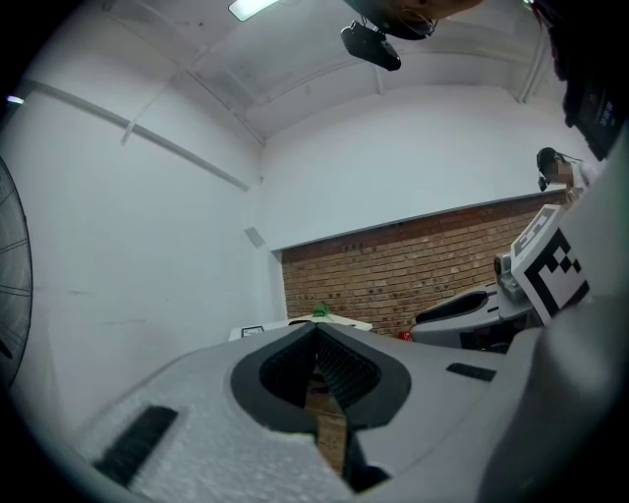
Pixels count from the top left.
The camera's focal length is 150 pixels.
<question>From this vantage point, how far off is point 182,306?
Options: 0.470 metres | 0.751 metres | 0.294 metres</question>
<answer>0.751 metres</answer>
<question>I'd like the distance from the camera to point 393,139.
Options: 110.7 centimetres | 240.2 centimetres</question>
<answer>110.7 centimetres</answer>
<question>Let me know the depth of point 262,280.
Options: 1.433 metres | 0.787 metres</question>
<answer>1.433 metres</answer>
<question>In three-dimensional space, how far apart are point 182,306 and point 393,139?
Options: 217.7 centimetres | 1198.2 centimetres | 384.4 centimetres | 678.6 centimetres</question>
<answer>217.7 centimetres</answer>
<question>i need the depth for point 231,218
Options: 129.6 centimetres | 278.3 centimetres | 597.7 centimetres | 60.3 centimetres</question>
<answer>129.6 centimetres</answer>
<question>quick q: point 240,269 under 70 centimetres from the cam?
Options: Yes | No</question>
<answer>No</answer>
